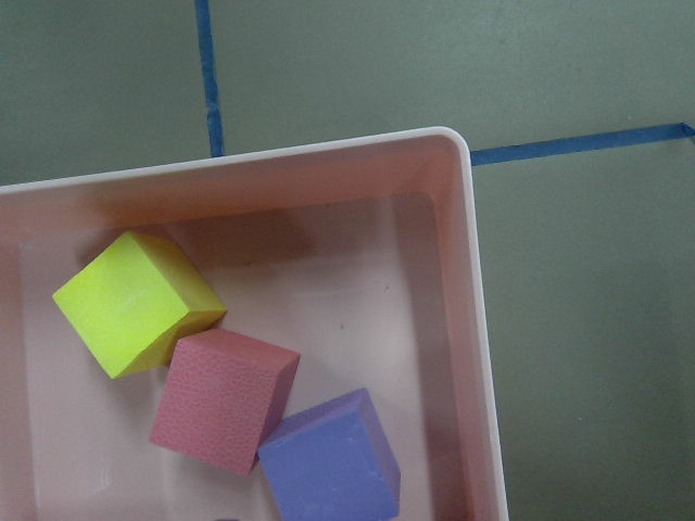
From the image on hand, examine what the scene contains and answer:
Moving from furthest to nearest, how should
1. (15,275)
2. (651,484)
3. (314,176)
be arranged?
(15,275)
(651,484)
(314,176)

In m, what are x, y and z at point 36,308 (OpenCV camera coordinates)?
(-0.227, 0.036, 0.364)

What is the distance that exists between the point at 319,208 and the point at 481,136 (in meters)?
0.119

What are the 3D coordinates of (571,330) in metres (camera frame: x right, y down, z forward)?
(0.144, 0.046, 0.324)

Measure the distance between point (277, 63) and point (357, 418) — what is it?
0.806ft

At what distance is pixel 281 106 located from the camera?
1.157ft

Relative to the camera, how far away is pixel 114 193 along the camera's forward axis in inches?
10.95

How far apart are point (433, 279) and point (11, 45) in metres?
0.362

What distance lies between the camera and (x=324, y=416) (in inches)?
11.54

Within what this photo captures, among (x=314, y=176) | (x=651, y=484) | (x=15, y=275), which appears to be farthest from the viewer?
(x=15, y=275)

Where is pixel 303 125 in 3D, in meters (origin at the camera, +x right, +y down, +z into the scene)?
(-0.032, -0.093, 0.350)

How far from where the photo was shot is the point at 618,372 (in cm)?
32.0

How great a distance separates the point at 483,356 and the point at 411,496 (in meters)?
0.150

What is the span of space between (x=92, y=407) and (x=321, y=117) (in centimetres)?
26.1

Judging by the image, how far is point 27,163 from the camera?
0.373 m

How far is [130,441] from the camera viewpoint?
351mm

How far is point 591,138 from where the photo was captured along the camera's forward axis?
0.328 m

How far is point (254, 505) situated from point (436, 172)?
0.250 meters

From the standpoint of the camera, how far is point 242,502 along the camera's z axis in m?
0.340

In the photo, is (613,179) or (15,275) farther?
(15,275)

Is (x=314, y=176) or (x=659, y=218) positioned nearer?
(x=314, y=176)

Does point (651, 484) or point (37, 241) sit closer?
point (651, 484)

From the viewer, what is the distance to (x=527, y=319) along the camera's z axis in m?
0.327
